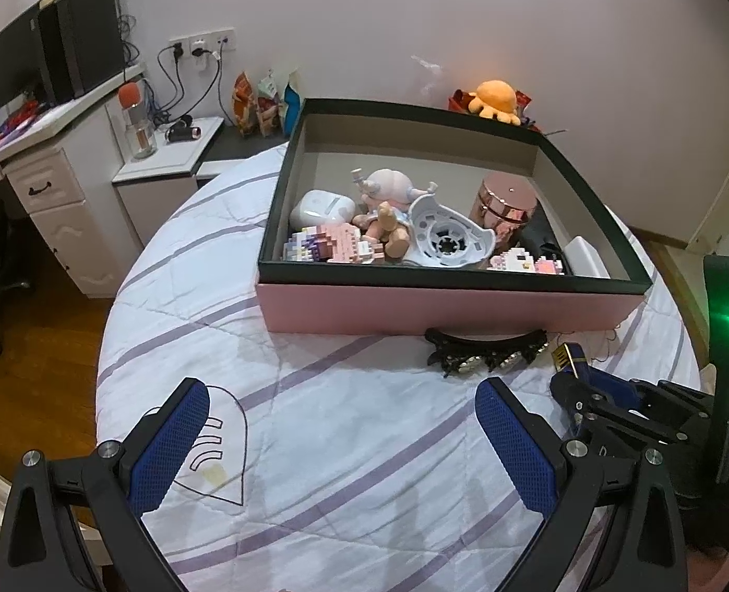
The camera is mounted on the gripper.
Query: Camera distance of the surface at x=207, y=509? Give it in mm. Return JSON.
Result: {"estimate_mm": 112}
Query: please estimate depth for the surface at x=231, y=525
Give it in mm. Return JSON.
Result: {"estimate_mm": 110}
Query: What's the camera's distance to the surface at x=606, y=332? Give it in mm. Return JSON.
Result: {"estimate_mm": 202}
